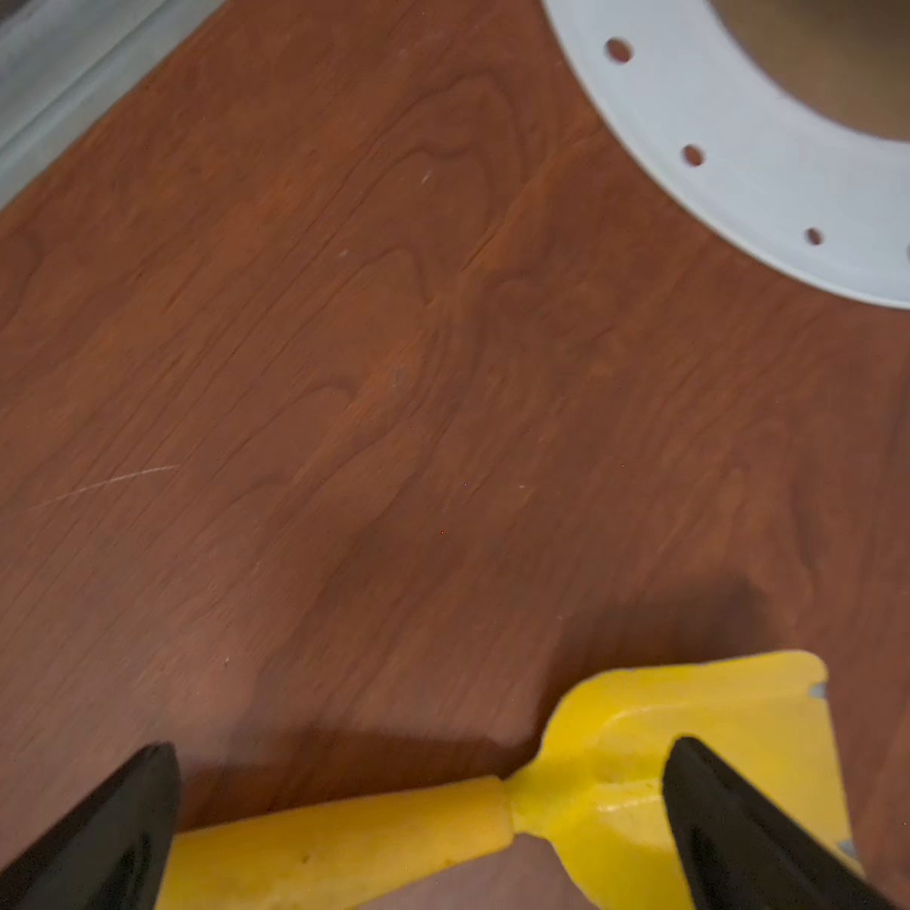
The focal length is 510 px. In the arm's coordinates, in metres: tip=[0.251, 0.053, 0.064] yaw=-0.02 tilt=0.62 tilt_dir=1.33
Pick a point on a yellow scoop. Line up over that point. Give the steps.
Yellow scoop: at (321, 858)
Going straight down, the gripper lands at: (394, 670)
Error right in the image ≈ -0.020 m
Error up in the image ≈ -0.038 m
Image right, in the arm's axes = (cos(yaw), sin(yaw)) = (cos(-0.02), sin(-0.02)) = (1.000, -0.020)
Image up, in the arm's axes = (-sin(yaw), cos(yaw)) = (0.020, 1.000)
Move = error right * image right + error up * image up = -0.020 * (1.000, -0.020) + (-0.038) * (0.020, 1.000) = (-0.021, -0.038) m
Target = tip + move = (0.251, 0.053) + (-0.021, -0.038) = (0.230, 0.015) m
Length of the move = sqrt((-0.021)^2 + (-0.038)^2) = 0.043 m
Lined up already (within 0.02 m)? 0.043 >= 0.02, so no
